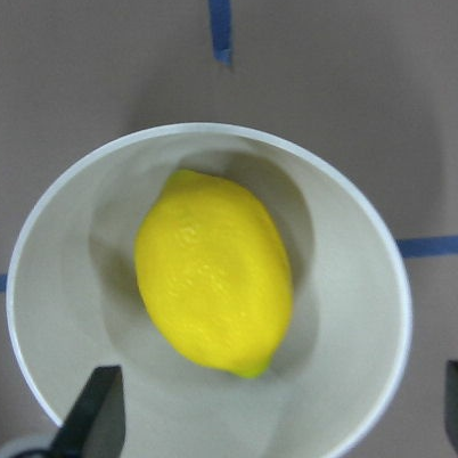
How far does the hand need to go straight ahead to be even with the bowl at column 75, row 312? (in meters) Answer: Looks like 0.069 m.
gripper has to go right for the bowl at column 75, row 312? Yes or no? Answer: no
